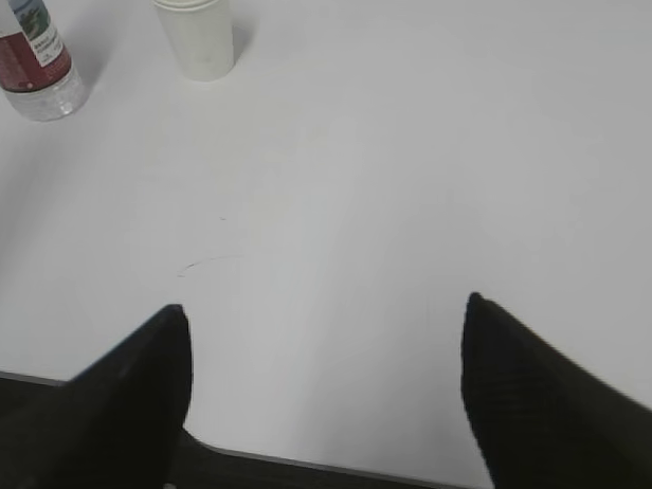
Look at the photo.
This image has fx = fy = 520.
> From the camera, how far is the spot at (257,308) in millimeters? Roughly is fine. Number only.
371
> Is the spot at (460,314) nearer the camera than the spot at (544,427) is?
no
> How far into the scene is the spot at (641,173), counting from the camera in millimeters? Roughly is fine. Number only.
433
> Tell me how far into the scene the spot at (562,295) sits, measured from the camera. Measure in millimeters. Roughly is fine. Number only.
373
> Which is at a greater distance from the camera, the spot at (372,58) or the spot at (366,174)?
spot at (372,58)
> What is the direct line distance between the spot at (641,173) and the spot at (257,308) in millimeters? Roughly is fine. Number only.
335
> How far are the spot at (366,174) and the spot at (562,295) from each other in millimeters? Roughly is fine. Number only.
177
